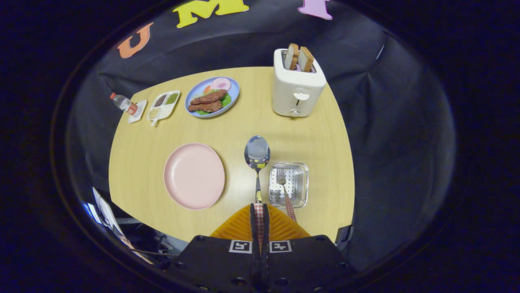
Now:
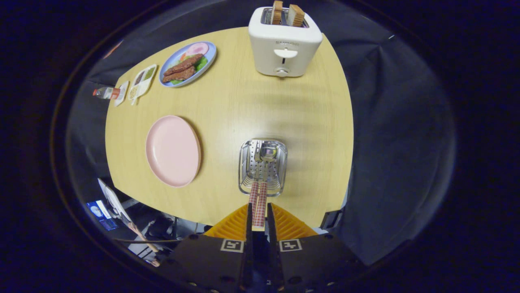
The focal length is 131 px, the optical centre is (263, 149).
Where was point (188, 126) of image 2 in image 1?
[216, 155]
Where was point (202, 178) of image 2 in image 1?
[221, 203]
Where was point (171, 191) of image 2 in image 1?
[184, 215]
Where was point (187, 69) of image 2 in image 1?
[215, 102]
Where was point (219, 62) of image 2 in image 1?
[241, 99]
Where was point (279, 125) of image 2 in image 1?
[294, 156]
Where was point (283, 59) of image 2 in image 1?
[297, 101]
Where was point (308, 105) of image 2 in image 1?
[315, 140]
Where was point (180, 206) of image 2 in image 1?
[192, 231]
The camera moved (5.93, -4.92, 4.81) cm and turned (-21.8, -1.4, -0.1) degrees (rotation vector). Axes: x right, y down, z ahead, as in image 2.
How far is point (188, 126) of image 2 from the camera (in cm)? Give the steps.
In image 1: (216, 155)
Lens distortion: too large to triangulate
Estimated depth ≈ 27.5 cm
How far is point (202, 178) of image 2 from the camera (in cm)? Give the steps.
In image 1: (221, 203)
Lens distortion: too large to triangulate
Estimated depth ≈ 31.7 cm
